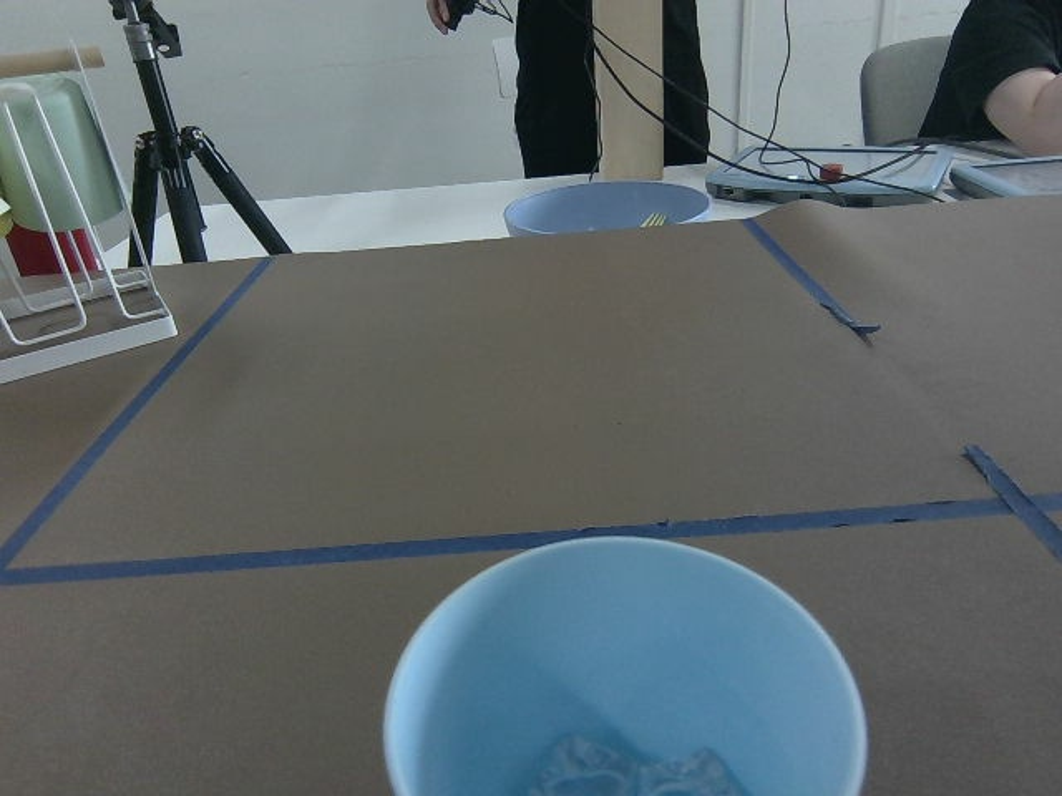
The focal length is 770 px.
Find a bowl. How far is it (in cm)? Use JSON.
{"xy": [651, 650], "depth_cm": 19.2}
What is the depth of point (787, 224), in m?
0.606
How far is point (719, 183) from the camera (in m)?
1.064
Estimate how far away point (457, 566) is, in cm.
28.8
